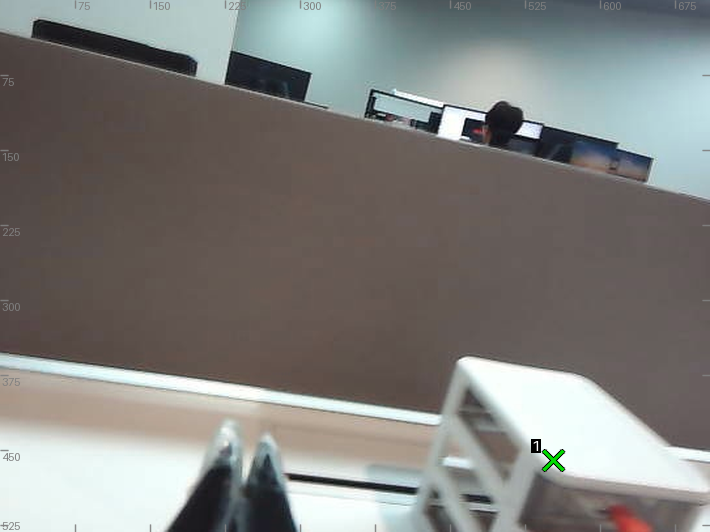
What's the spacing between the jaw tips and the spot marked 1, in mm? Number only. 367
